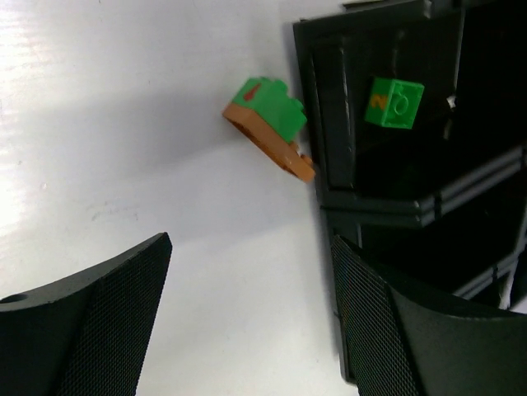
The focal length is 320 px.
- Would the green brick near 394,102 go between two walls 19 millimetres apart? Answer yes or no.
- No.
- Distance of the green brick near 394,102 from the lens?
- 9.0 inches.
